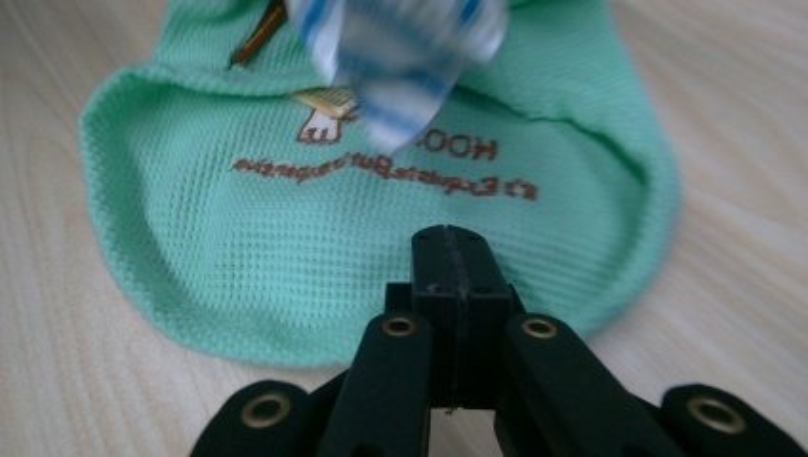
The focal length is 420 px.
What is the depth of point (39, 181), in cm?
14.4
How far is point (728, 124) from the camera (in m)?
0.132
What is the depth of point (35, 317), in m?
0.123
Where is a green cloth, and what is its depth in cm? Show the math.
Location: (256, 216)
Endpoints: (86, 182), (675, 182)
Span in the image = 675 − 86 = 589 px
Real span ≈ 18.5 cm
Depth = focal length × real span ÷ span in the image = 420 × 18.5 ÷ 589 = 13.2 cm
